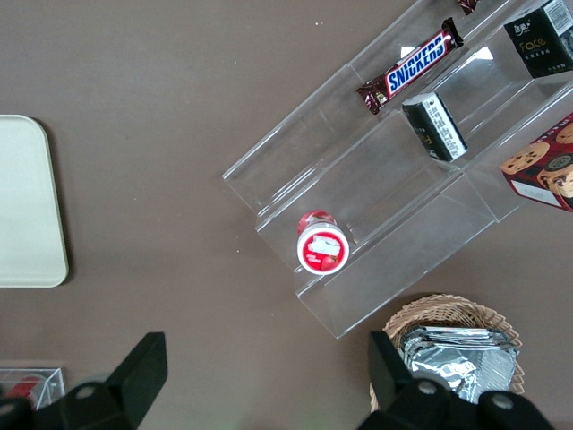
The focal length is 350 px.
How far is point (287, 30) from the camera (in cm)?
46.8
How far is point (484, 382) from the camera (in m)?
0.54
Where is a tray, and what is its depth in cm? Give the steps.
Position in the image: (26, 202)
Edges: (34, 120), (34, 288)
Size in pixels = 288 - 120 = 168 px
Actual size ~ 26.6 cm
Depth = focal length * actual size / size in pixels = 350 * 26.6 / 168 = 55.4 cm
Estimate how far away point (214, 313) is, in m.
0.57
